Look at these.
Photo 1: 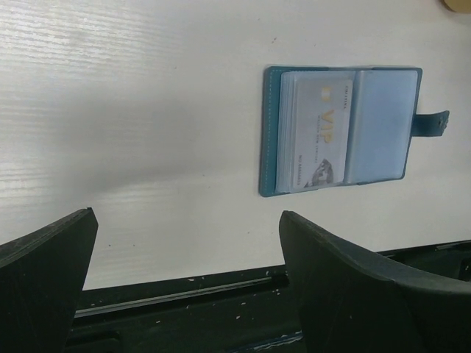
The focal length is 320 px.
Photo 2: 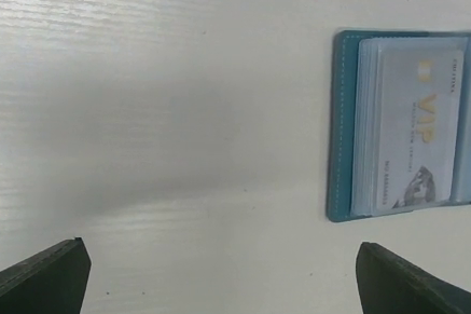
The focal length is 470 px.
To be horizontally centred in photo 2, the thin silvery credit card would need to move left.
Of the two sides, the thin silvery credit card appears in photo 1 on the right.
